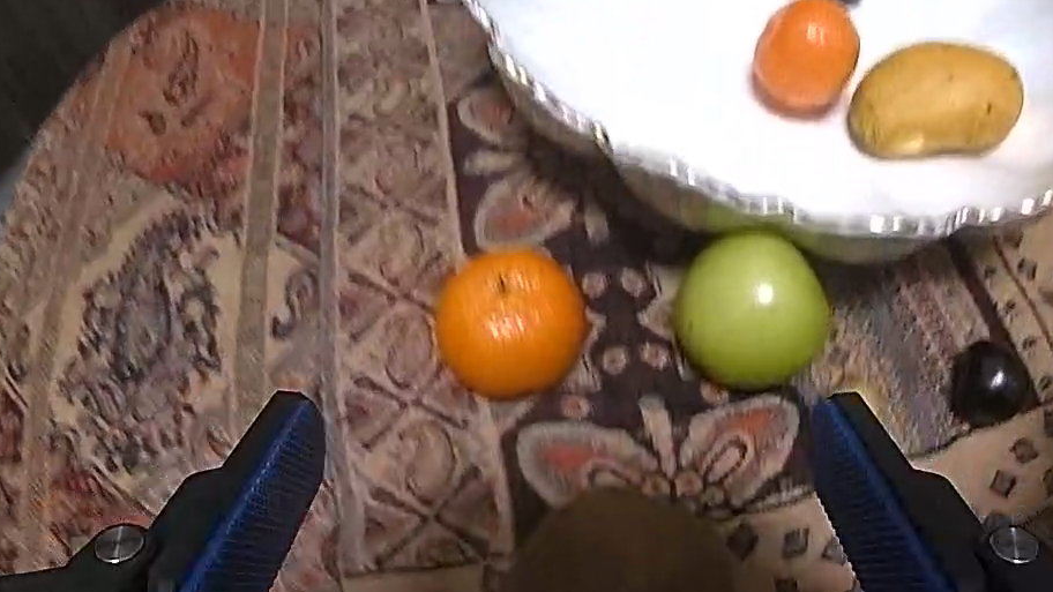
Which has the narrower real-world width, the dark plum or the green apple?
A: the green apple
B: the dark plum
B

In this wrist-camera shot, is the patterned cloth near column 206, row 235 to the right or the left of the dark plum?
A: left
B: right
A

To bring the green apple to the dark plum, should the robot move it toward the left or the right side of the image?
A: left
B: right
B

